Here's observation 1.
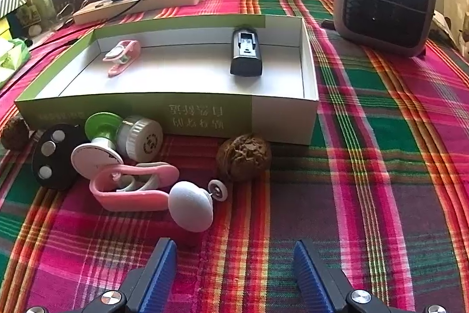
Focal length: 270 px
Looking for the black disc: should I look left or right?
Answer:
left
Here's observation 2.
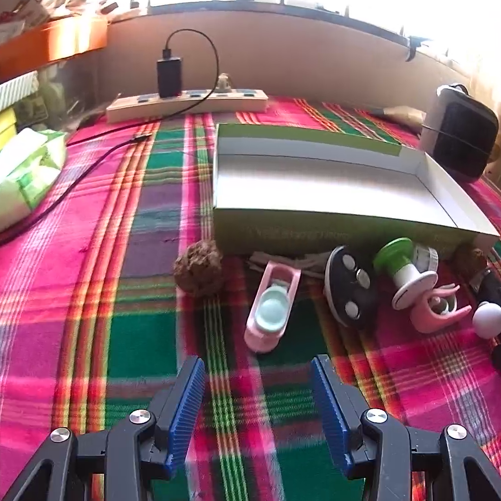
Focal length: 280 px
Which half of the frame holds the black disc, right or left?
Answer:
right
